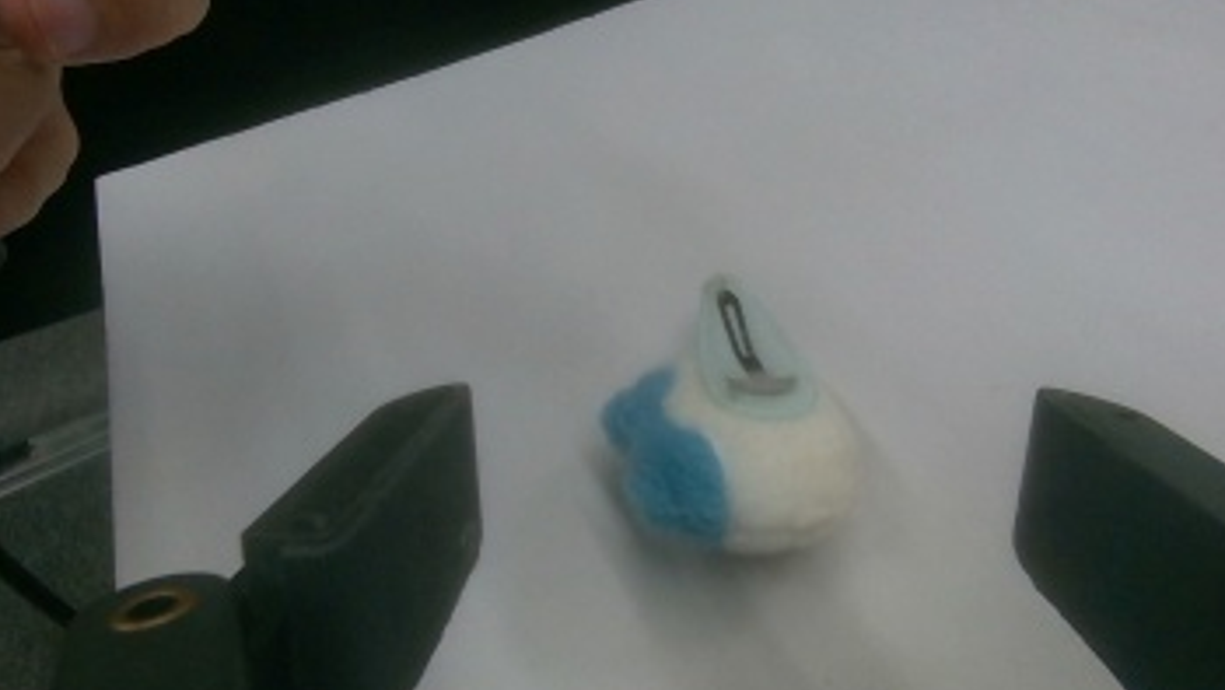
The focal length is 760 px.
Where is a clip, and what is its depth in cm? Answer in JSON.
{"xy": [733, 443], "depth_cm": 16.4}
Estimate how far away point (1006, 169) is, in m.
0.28
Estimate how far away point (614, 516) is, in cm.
19.9
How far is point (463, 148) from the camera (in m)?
0.33
